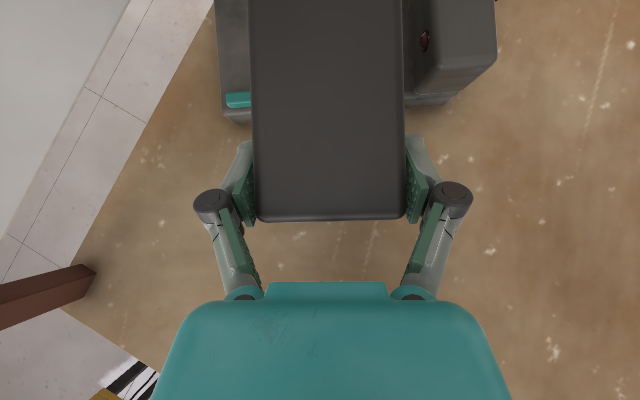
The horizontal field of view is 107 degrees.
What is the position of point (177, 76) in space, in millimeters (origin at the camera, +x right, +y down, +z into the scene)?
(-140, -121, 234)

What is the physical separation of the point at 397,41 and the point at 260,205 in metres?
0.097

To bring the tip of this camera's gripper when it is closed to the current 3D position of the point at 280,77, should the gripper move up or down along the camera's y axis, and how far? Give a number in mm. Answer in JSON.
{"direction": "up", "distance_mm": 36}

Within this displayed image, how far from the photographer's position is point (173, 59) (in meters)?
1.121

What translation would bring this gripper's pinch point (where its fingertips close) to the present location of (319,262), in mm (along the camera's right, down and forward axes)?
(-6, 81, 93)

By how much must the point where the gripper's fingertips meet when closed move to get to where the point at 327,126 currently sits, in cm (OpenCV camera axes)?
(-0.2, -1.3, -2.5)

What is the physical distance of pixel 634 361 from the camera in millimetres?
213

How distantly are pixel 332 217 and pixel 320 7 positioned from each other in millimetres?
96

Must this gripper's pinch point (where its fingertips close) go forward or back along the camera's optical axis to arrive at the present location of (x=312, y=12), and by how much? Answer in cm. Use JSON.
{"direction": "back", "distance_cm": 2.6}

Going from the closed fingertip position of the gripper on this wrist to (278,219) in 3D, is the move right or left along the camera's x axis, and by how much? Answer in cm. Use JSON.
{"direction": "left", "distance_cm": 2.5}

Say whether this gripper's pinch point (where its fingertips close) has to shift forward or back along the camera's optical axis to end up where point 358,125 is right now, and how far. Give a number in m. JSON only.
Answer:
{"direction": "back", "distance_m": 0.026}

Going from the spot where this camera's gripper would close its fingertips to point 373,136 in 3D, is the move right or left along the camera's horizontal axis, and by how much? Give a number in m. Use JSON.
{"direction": "right", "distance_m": 0.019}

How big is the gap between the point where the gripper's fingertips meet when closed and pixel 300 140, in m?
0.029

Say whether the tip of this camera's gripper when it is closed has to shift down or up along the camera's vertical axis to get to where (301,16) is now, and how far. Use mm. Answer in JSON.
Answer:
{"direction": "up", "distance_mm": 63}

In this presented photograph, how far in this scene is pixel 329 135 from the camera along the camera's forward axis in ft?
0.360

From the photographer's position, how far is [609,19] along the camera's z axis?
0.211 m

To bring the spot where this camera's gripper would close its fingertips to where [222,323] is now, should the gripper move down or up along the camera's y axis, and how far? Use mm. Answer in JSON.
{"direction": "down", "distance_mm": 48}

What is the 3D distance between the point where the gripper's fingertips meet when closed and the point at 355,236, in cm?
11.0

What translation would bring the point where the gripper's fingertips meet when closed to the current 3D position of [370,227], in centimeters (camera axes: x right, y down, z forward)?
(4.3, 4.7, 9.0)

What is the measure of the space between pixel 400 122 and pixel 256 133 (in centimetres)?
6.7
